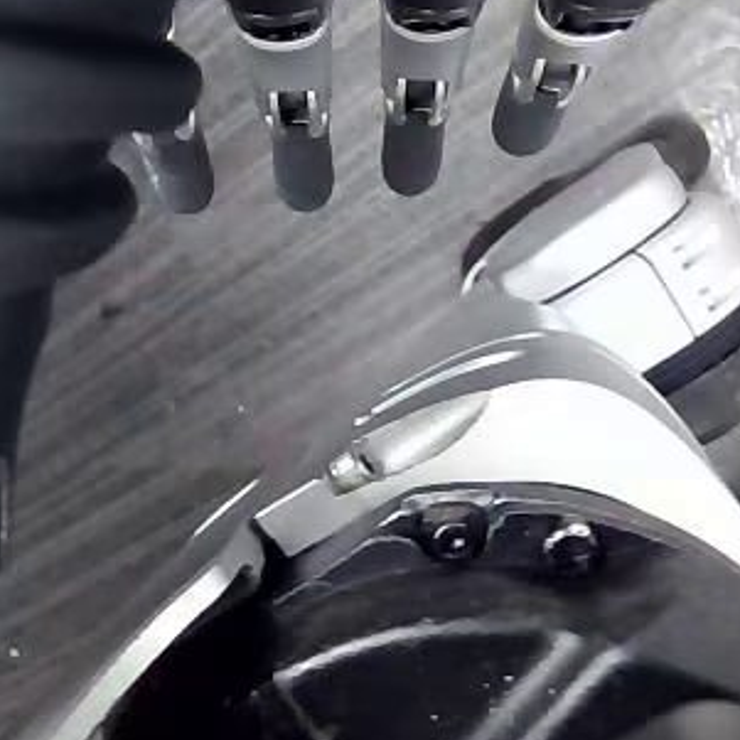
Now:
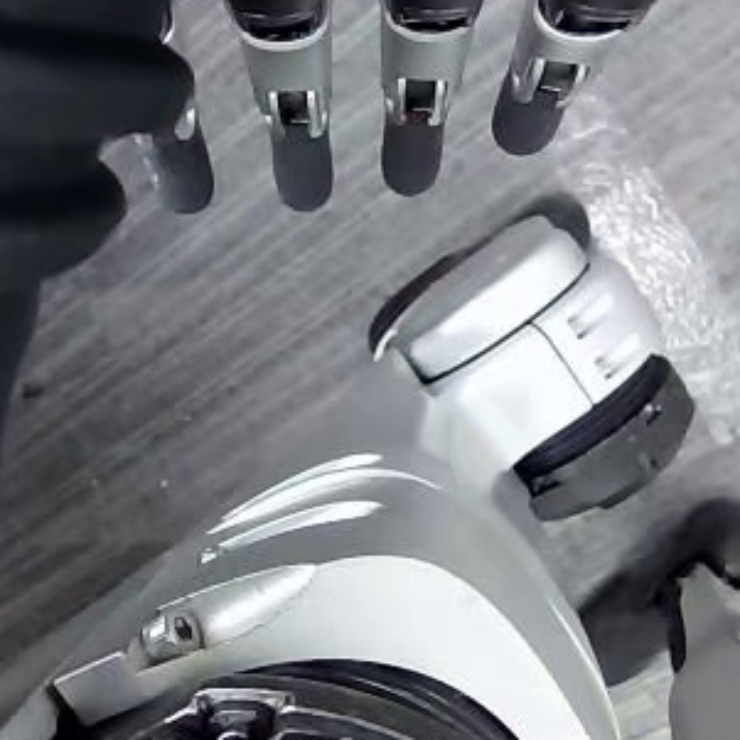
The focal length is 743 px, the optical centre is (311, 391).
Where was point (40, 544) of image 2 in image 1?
[115, 464]
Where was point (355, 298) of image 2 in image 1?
[449, 223]
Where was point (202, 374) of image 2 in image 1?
[284, 299]
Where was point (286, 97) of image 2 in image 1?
on the gripper
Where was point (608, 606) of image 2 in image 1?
hidden
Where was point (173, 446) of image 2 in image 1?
[251, 370]
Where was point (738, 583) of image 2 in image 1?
out of view
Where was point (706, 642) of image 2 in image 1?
out of view
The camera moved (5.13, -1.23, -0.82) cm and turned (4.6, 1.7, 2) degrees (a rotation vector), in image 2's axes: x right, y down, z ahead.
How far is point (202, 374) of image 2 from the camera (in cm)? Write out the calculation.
Same point in image 1: (284, 299)
Lens distortion: small
Without the rotation = (284, 299) rotated by (-4.6, -1.7, -2) degrees = (260, 360)
Disparity in x = 260 - 202 = 58 px
Pixels from centre = 260 - 311 = -51 px
Depth = (focal length * move right - pixels from centre * move ahead) / disparity = (743 * 5.13 - (-51) * (-0.82)) / 58 = (3811.59 - 41.82) / 58 = 3769.77 / 58 = 65.0 cm
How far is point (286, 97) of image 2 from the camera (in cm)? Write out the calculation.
Same point in image 1: it moves with the camera, so can't triangulate
Depth by eye ~ 14.9 cm
